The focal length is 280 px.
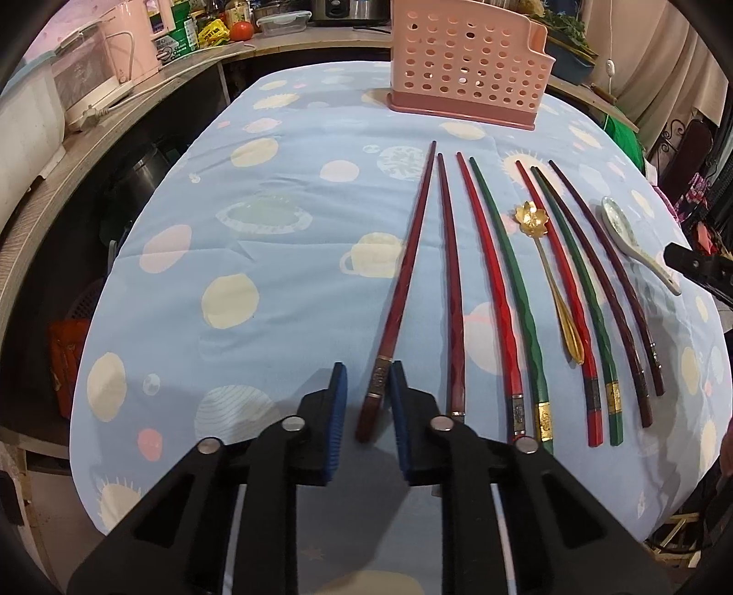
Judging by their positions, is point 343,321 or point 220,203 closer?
point 343,321

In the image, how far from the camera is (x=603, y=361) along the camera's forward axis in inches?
4.91

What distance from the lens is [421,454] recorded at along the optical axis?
6.9 centimetres

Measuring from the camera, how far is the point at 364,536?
89 millimetres

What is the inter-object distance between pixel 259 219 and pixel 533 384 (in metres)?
0.193

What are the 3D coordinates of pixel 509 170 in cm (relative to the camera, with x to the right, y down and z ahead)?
(12.6, -11.3, 21.0)

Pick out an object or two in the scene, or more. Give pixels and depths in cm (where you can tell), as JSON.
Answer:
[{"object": "blue spotted tablecloth", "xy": [274, 275], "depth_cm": 15.3}, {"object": "gold flower spoon", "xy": [532, 214], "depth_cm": 17.3}, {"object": "pink appliance", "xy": [133, 50]}, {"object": "pink perforated utensil holder", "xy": [466, 68], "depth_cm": 20.8}]

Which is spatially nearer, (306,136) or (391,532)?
(391,532)

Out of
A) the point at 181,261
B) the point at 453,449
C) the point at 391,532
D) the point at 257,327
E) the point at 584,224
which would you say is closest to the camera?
the point at 453,449

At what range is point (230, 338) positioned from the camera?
0.134 m

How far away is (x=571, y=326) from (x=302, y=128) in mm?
283

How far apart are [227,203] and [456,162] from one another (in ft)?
0.614

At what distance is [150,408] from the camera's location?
0.366 ft

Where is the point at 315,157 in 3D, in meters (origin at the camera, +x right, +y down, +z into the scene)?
(-0.043, -0.115, 0.210)

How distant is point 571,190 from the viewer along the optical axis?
20.1 centimetres

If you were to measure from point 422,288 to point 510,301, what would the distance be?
5.3cm

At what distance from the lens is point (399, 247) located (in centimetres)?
16.4

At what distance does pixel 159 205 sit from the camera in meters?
0.190
